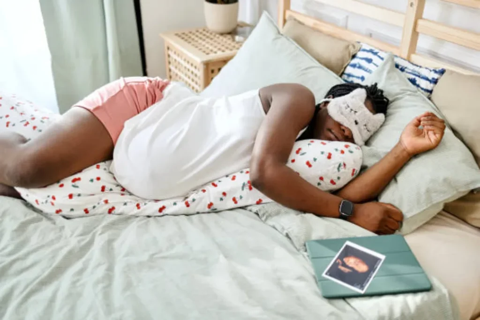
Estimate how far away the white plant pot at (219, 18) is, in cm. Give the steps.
Endpoints: (204, 16), (238, 16)
Real size ≈ 18.3 cm
Size in the image = 238 - 204 = 34 px
Focal length ≈ 460 px
Distance = focal length * real size / size in the image = 460 * 18.3 / 34 = 247.6 cm
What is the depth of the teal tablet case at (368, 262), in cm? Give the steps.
Endpoints: (313, 270), (419, 263)
Real size ≈ 26.4 cm
Size in the image = sqrt((419 - 313)^2 + (270 - 263)^2) = 106 px
Distance = focal length * real size / size in the image = 460 * 26.4 / 106 = 114.6 cm
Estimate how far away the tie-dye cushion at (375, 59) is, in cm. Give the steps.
Endpoints: (349, 61), (433, 87)
Real size ≈ 31.6 cm
Size in the image = sqrt((433 - 349)^2 + (87 - 61)^2) = 88 px
Distance = focal length * real size / size in the image = 460 * 31.6 / 88 = 165.2 cm
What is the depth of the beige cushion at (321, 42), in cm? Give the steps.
Endpoints: (287, 19), (349, 62)
Real size ≈ 29.9 cm
Size in the image = sqrt((349 - 287)^2 + (62 - 19)^2) = 75 px
Distance = focal length * real size / size in the image = 460 * 29.9 / 75 = 183.4 cm
